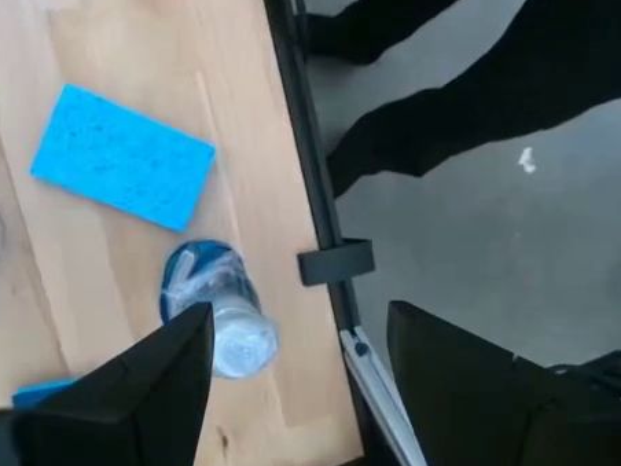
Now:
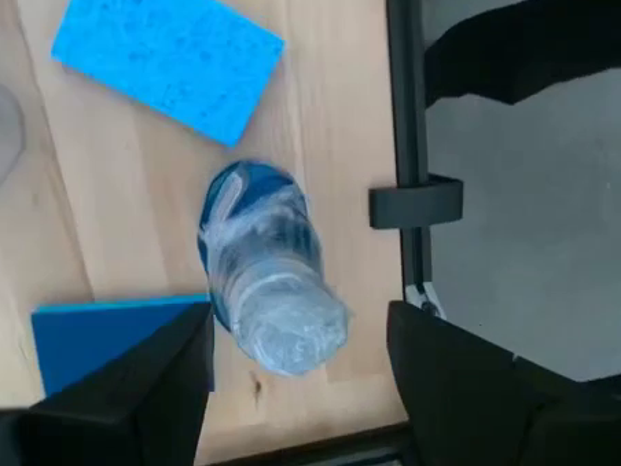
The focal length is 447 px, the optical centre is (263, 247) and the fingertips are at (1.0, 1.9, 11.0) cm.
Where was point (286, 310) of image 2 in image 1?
[234, 328]
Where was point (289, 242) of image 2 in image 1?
[234, 290]
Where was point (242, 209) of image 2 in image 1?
[196, 272]
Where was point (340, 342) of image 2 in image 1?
[275, 349]
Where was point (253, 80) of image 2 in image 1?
[194, 179]
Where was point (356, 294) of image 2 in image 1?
[298, 343]
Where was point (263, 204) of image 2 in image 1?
[211, 266]
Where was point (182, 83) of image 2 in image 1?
[137, 186]
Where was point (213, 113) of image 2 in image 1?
[164, 207]
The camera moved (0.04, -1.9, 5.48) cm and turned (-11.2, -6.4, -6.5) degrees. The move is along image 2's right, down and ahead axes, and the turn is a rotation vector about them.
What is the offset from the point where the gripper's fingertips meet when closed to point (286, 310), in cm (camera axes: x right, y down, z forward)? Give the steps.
Match in image 1: (234, 328)
Lens distortion: small
Without the rotation = (234, 328) rotated by (11.2, 6.4, 6.5) degrees = (280, 239)
Shift in y = 239 − 310 = -71 px
Pixels from centre = 239 − 247 = -8 px
Depth = (focal length × move down − pixels from centre × move ahead) / shift = (447 × (-1.9) − (-8) × 5.48) / (-71) = (-849.3 − (-43.84)) / (-71) = -805.46 / (-71) = 11.3 cm
Right of the camera = (x − centre x) × depth / focal length = (286 − 263) × 11.3 / 447 = 0.6 cm
Down from the camera = (y − centre y) × depth / focal length = (310 − 247) × 11.3 / 447 = 1.6 cm
Offset = (right, down, depth) − fingertips = (0.6, 1.6, 11.3) − (1.0, 1.9, 11.0) = (-0.4, -0.3, 0.3) cm
Between the fingers? yes
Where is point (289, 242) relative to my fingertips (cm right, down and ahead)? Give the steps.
Match in image 1: (234, 290)
Lens distortion: small
Without the rotation = (234, 290) rotated by (11.2, 6.4, 6.5) degrees = (284, 202)
Shift in y = 202 − 242 = -40 px
Pixels from centre = 202 − 247 = -45 px
Depth = (focal length × move down − pixels from centre × move ahead) / shift = (447 × (-1.9) − (-45) × 5.48) / (-40) = (-849.3 − (-246.6)) / (-40) = -602.7 / (-40) = 15.1 cm
Right of the camera = (x − centre x) × depth / focal length = (289 − 263) × 15.1 / 447 = 0.9 cm
Down from the camera = (y − centre y) × depth / focal length = (242 − 247) × 15.1 / 447 = -0.2 cm
Offset = (right, down, depth) − fingertips = (0.9, -0.2, 15.1) − (1.0, 1.9, 11.0) = (-0.1, -2.1, 4.1) cm
Between the fingers? no
